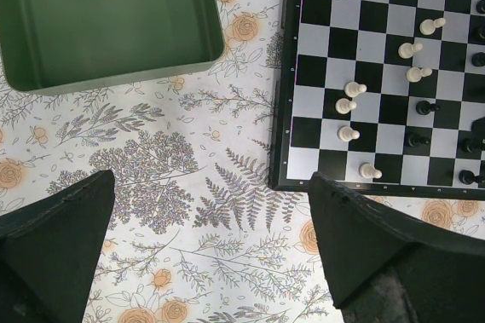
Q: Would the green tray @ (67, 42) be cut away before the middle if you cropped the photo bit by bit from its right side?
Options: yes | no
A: no
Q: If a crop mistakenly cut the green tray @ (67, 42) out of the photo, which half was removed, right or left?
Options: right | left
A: left
